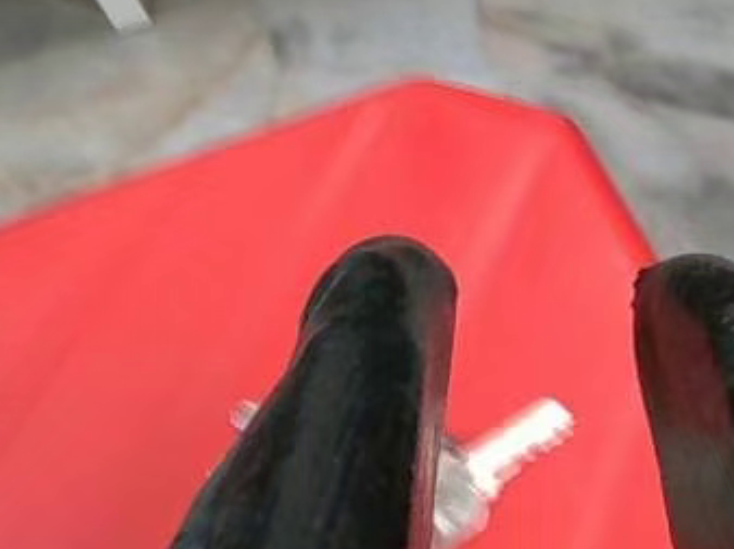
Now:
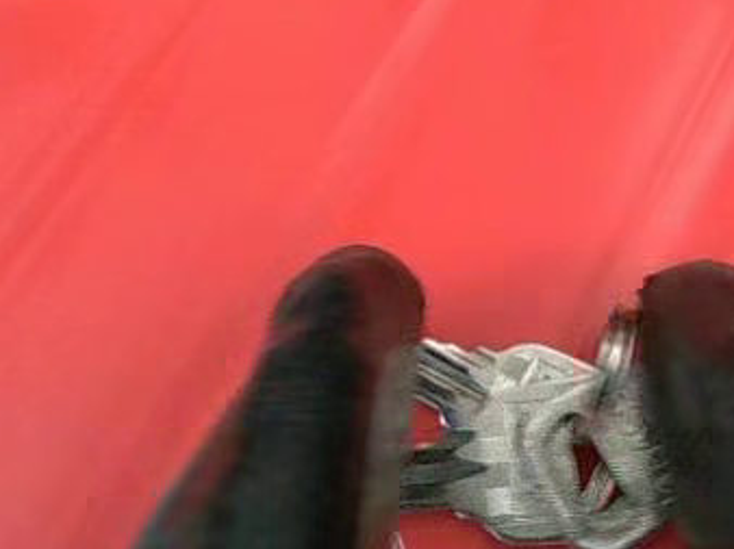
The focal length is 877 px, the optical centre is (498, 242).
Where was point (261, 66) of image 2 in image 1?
[215, 285]
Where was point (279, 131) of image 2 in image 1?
[229, 327]
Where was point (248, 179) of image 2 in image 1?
[212, 358]
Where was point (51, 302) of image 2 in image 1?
[90, 441]
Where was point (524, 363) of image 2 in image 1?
hidden
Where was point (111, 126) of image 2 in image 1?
[118, 326]
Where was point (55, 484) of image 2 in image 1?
out of view
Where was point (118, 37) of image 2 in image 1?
[117, 266]
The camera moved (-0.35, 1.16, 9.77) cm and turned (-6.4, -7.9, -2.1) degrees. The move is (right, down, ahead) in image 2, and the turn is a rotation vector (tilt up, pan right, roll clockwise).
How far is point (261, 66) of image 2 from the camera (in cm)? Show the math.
Same point in image 1: (215, 285)
Lens distortion: small
Corrected for the turn = (215, 285) rotated by (6.4, 7.9, 2.1) degrees = (344, 179)
Shift in y = 179 - 66 = 113 px
Pixels from centre = 179 - 242 = -63 px
Depth = (focal length * move down - pixels from centre * move ahead) / shift = (877 * 1.16 - (-63) * 9.77) / 113 = (1017.32 - (-615.51)) / 113 = 1632.83 / 113 = 14.4 cm
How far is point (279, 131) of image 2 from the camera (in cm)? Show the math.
Same point in image 1: (229, 327)
Lens distortion: small
Corrected for the turn = (229, 327) rotated by (6.4, 7.9, 2.1) degrees = (357, 220)
Shift in y = 220 - 131 = 89 px
Pixels from centre = 220 - 242 = -22 px
Depth = (focal length * move down - pixels from centre * move ahead) / shift = (877 * 1.16 - (-22) * 9.77) / 89 = (1017.32 - (-214.94)) / 89 = 1232.26 / 89 = 13.8 cm
